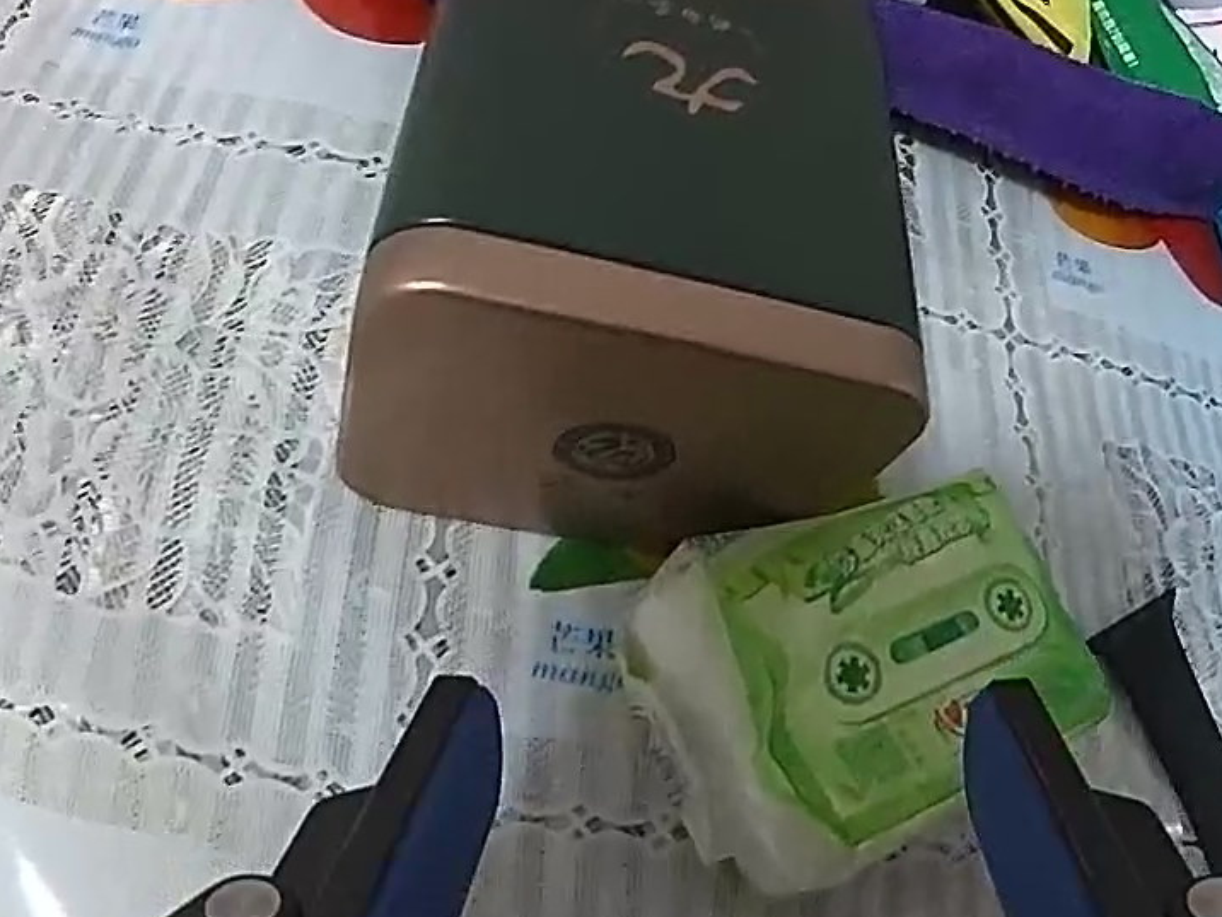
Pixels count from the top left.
> Need depth of the green tissue pack located at (811, 663) from the camera. Answer in a sentence.
Judging by eye, the green tissue pack located at (811, 663) is 0.154 metres from the camera.
> To pick up the green tissue pack located at (811, 663), how wide is it across? Answer in a sentence.
Measured across, the green tissue pack located at (811, 663) comes to 0.052 metres.
